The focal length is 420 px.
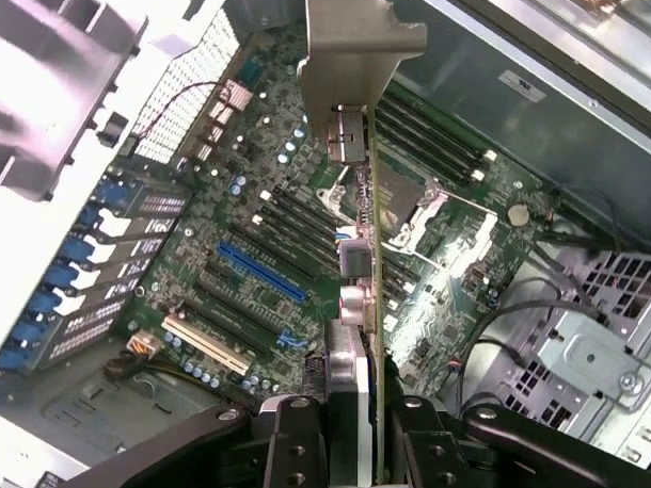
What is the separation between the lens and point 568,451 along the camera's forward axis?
0.279ft

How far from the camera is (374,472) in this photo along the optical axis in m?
0.11

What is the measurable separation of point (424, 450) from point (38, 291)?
26.4 centimetres

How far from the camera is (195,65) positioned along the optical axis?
283 millimetres

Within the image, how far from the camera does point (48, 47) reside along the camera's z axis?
15.13 inches

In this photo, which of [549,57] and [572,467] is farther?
[549,57]

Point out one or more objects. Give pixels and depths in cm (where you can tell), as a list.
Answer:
- motherboard [247,214]: 37.9 cm
- bracket [358,48]
- gpu [360,196]

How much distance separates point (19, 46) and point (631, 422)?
0.58 m

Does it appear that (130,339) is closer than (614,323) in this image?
No

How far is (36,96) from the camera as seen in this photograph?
387 millimetres

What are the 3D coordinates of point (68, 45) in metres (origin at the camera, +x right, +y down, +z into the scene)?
(-0.236, -0.183, 0.385)

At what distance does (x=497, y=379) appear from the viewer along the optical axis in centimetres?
40.2

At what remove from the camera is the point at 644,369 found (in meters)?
0.31

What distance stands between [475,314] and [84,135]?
1.318 ft

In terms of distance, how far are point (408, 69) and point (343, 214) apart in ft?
0.43

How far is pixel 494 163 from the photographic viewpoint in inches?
14.82

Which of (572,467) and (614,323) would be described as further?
(614,323)

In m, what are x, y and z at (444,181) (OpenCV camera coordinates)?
(0.107, -0.056, 0.376)
